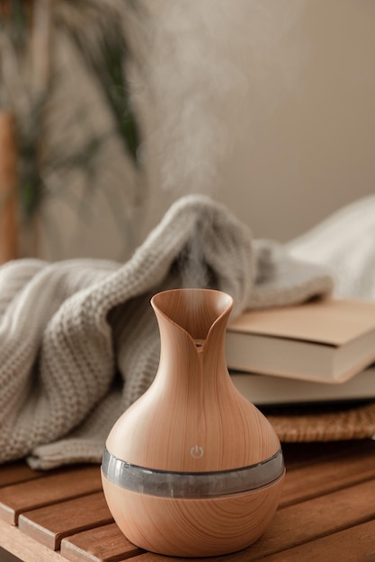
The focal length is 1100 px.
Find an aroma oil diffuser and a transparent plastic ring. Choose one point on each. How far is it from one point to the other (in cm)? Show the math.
Aroma oil diffuser: at (191, 443), depth ≈ 60.1 cm
Transparent plastic ring: at (191, 479), depth ≈ 59.6 cm
Gap in the image plane ≈ 1.9 cm
Depth gap = 60.1 − 59.6 = 0.5 cm
Total distance = √(gap in the image plane² + depth gap²) = √(1.9² + 0.5²) = 2.0 cm
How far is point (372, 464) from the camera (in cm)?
77.2
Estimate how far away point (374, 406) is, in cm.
85.3
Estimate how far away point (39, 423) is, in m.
0.792
